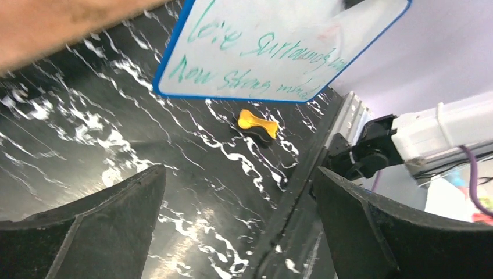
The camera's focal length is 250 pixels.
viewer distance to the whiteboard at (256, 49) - 281 mm
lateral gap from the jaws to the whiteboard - right by 18 mm
